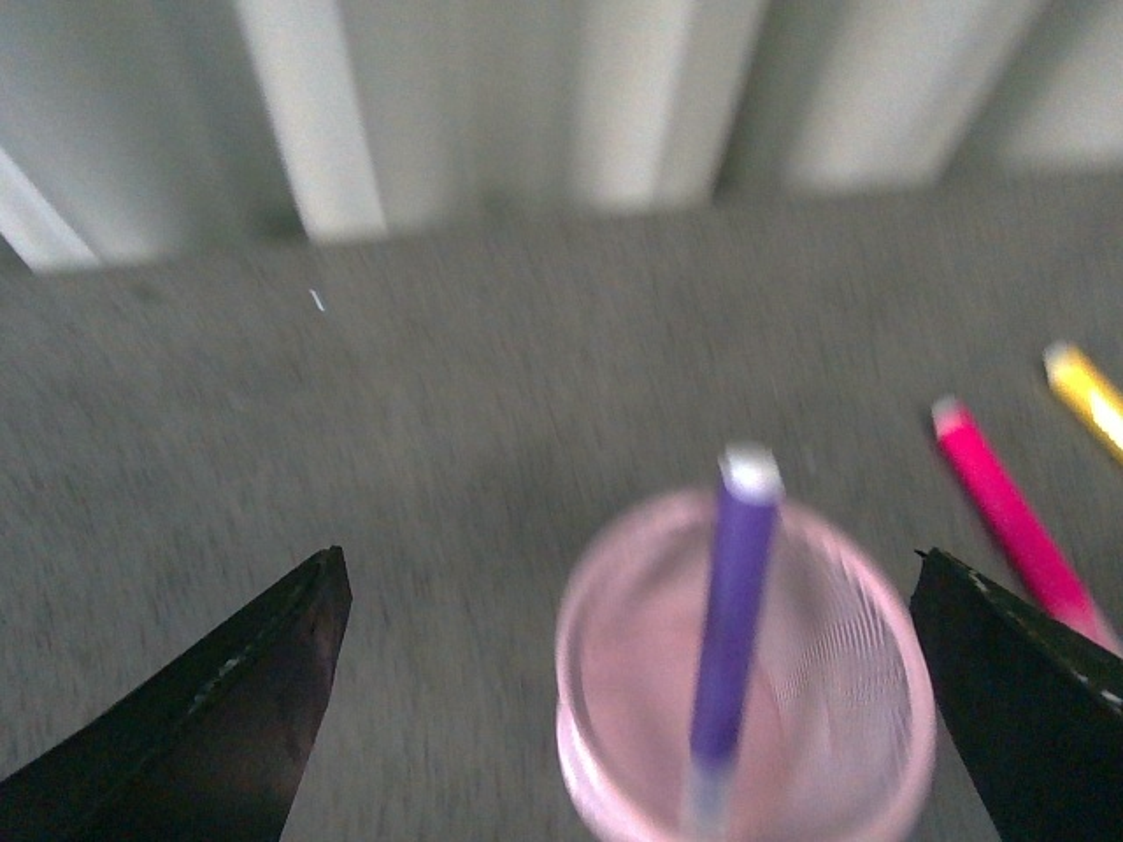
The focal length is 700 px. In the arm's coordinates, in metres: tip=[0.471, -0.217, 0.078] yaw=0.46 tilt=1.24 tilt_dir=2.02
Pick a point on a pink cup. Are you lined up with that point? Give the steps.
Pink cup: at (864, 753)
Going straight down, the gripper lands at: (578, 749)
Error right in the image ~ 0.067 m
Error up in the image ~ 0.000 m
Image right, in the arm's axes = (cos(yaw), sin(yaw)) = (cos(0.46), sin(0.46)) = (0.896, 0.444)
Image up, in the arm's axes = (-sin(yaw), cos(yaw)) = (-0.444, 0.896)
Move = error right * image right + error up * image up = 0.067 * (0.896, 0.444) + 0.000 * (-0.444, 0.896) = (0.060, 0.030) m
New position = tip + move = (0.471, -0.217) + (0.060, 0.030) = (0.531, -0.187) m
Length of the move = sqrt(0.060**2 + 0.030**2) = 0.067 m
Lined up (within 0.02 m)? 0.067 >= 0.02, so no
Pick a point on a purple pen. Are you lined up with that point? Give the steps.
Purple pen: at (750, 492)
Going straight down, the gripper lands at: (578, 749)
Error right in the image ~ 0.035 m
Error up in the image ~ 0.041 m
Image right, in the arm's axes = (cos(yaw), sin(yaw)) = (cos(0.46), sin(0.46)) = (0.896, 0.444)
Image up, in the arm's axes = (-sin(yaw), cos(yaw)) = (-0.444, 0.896)
Move = error right * image right + error up * image up = 0.035 * (0.896, 0.444) + 0.041 * (-0.444, 0.896) = (0.013, 0.052) m
New position = tip + move = (0.471, -0.217) + (0.013, 0.052) = (0.484, -0.165) m
Length of the move = sqrt(0.013**2 + 0.052**2) = 0.054 m
Lined up (within 0.02 m)? 0.054 >= 0.02, so no
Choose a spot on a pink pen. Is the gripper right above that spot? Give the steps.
Pink pen: at (1036, 556)
Going straight down, the gripper lands at: (578, 749)
Error right in the image ~ 0.207 m
Error up in the image ~ 0.107 m
Image right, in the arm's axes = (cos(yaw), sin(yaw)) = (cos(0.46), sin(0.46)) = (0.896, 0.444)
Image up, in the arm's axes = (-sin(yaw), cos(yaw)) = (-0.444, 0.896)
Move = error right * image right + error up * image up = 0.207 * (0.896, 0.444) + 0.107 * (-0.444, 0.896) = (0.138, 0.188) m
New position = tip + move = (0.471, -0.217) + (0.138, 0.188) = (0.609, -0.029) m
Length of the move = sqrt(0.138**2 + 0.188**2) = 0.233 m
Lined up (within 0.02 m)? 0.233 >= 0.02, so no
